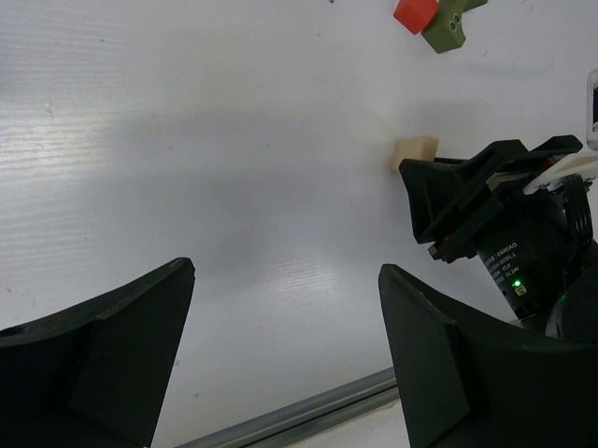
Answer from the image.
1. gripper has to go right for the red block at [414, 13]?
yes
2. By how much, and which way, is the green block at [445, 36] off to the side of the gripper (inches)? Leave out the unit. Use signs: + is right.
5.5
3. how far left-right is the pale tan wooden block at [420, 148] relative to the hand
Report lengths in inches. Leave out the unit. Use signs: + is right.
4.6
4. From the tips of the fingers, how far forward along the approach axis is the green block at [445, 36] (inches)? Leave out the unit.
10.7
